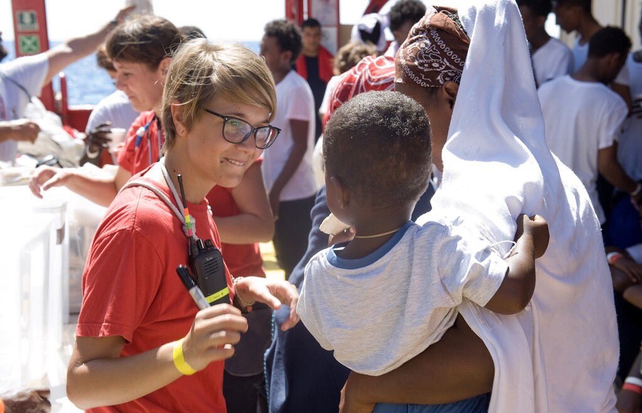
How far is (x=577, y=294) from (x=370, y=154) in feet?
1.78

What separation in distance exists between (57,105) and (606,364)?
30.9ft

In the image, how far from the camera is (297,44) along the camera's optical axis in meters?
5.73

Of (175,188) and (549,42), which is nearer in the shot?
(175,188)

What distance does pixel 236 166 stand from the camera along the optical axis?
5.57 feet

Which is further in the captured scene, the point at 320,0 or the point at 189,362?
the point at 320,0

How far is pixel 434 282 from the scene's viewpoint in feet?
4.07

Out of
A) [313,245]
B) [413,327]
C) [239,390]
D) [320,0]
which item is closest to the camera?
[413,327]

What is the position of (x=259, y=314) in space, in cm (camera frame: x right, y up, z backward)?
(-23, -41, -255)

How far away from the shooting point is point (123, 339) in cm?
142

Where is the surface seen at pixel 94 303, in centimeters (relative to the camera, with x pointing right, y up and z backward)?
(-46, -20, -138)

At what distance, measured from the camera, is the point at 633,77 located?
5.25m

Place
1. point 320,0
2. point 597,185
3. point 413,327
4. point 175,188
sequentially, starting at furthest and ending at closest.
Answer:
point 320,0, point 597,185, point 175,188, point 413,327

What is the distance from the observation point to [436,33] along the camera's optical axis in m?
1.58

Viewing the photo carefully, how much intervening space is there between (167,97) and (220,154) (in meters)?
0.22

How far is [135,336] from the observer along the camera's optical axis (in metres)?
1.50

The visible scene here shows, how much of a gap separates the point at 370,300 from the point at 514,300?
27 cm

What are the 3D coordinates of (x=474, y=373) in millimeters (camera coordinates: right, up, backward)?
(294, -321, -1292)

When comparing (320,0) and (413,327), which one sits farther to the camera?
(320,0)

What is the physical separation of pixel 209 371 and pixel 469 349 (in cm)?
67

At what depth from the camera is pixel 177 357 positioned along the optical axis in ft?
4.37

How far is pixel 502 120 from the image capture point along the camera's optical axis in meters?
1.43

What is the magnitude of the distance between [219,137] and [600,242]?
36.0 inches
